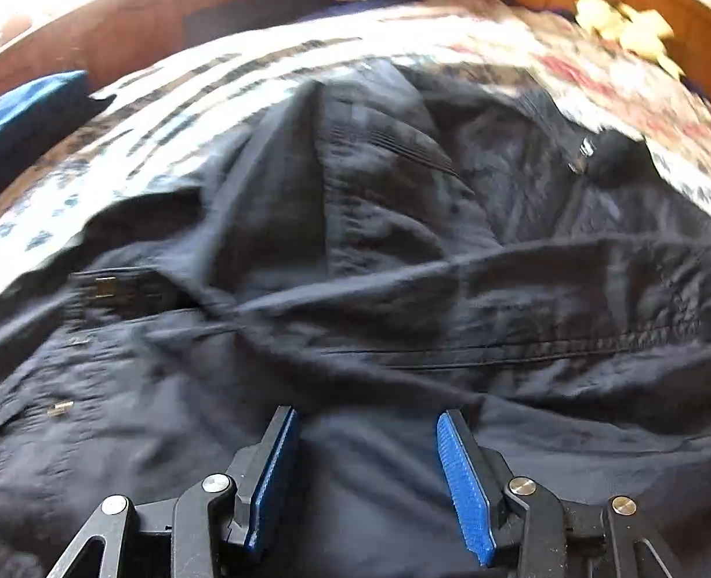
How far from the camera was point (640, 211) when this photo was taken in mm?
230

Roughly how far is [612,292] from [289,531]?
16.4 cm

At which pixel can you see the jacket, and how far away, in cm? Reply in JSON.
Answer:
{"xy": [434, 288], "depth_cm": 14.1}

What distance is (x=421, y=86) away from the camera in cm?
28.3

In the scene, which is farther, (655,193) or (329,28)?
(329,28)

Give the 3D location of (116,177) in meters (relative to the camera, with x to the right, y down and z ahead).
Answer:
(-0.219, -0.108, 0.265)

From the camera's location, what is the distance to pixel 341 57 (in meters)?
0.42

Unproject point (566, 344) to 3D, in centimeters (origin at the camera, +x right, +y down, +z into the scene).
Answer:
(8.8, 2.1, 13.0)

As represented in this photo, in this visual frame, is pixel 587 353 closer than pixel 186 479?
No

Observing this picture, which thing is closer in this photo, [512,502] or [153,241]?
[512,502]

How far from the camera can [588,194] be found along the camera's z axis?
0.24 meters

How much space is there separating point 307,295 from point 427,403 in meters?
0.06

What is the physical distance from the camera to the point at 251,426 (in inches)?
4.35

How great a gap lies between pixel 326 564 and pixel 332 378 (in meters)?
0.06

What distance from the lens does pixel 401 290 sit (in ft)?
0.46

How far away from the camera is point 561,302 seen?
136 millimetres

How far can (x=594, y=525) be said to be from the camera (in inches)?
2.12
